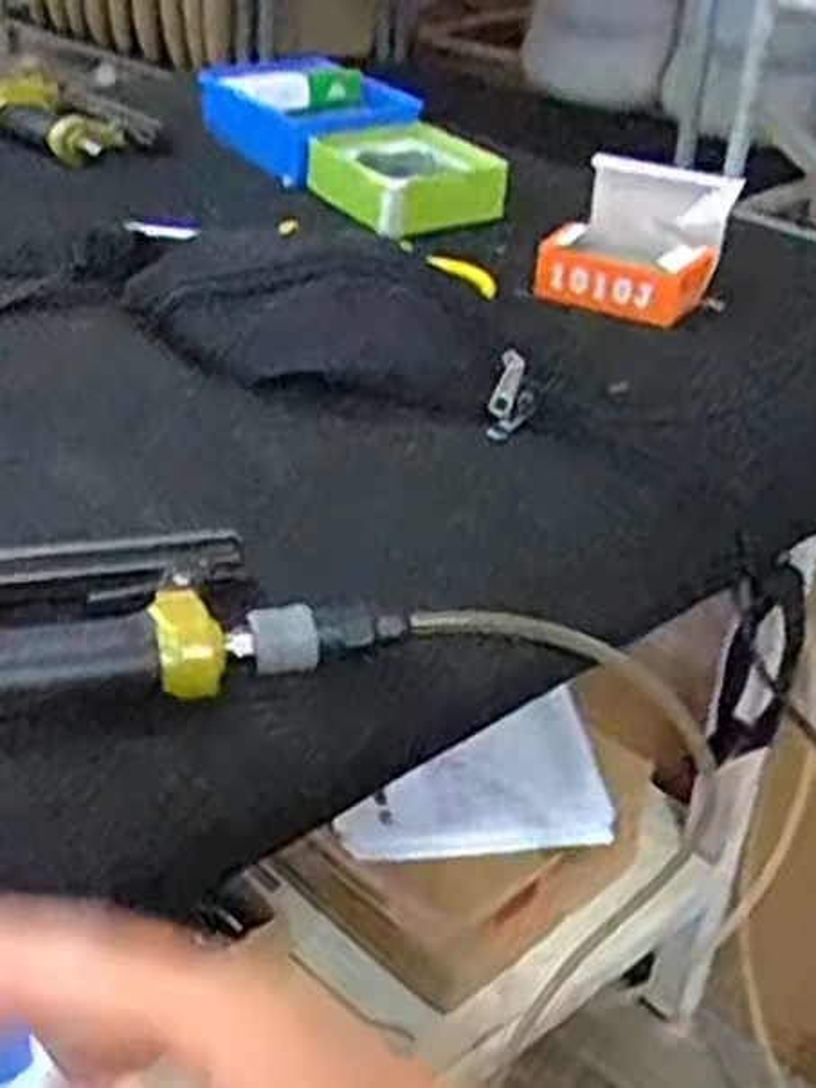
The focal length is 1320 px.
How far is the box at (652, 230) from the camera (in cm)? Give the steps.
Edge pixels: (540, 242), (710, 283)
Real size ≈ 12.3 cm
Size in the image = √((710 - 540)² + (283 - 242)²) = 175 px
Distance = focal length · real size / size in the image = 1320 · 12.3 / 175 = 92.8 cm
